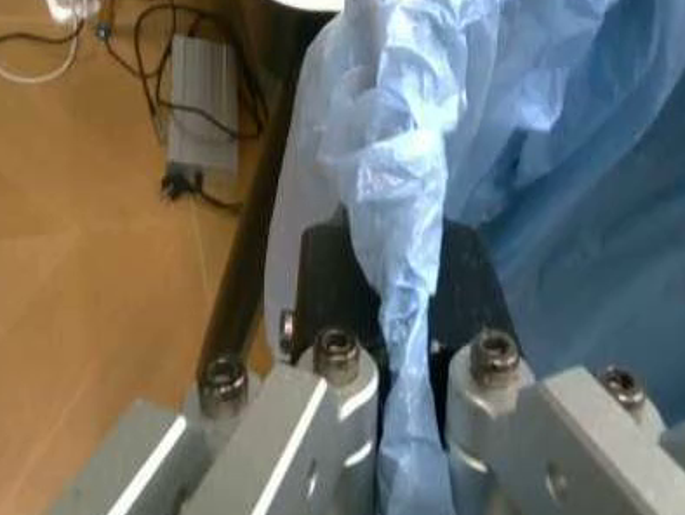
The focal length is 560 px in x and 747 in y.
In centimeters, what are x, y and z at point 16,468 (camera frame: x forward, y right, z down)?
(81.1, -46.4, 22.5)

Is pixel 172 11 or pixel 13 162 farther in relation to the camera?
pixel 172 11

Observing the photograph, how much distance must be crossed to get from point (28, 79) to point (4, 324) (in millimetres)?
387

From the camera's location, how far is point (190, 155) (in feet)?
3.48

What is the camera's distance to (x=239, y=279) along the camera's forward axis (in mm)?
481

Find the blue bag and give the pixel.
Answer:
(600, 51)

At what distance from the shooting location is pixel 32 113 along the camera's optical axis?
1.03 m

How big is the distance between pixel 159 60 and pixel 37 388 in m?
0.57

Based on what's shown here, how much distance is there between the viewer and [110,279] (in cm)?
96.2

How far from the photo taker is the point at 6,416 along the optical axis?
830 millimetres

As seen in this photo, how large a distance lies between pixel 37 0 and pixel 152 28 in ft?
0.75

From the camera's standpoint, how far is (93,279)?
952 mm

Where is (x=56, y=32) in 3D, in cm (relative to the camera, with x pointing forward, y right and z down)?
(112.1, -58.2, -34.5)

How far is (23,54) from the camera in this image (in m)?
1.07

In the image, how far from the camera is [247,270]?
46.5 centimetres

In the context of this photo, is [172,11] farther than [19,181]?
Yes

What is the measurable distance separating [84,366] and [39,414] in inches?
3.21
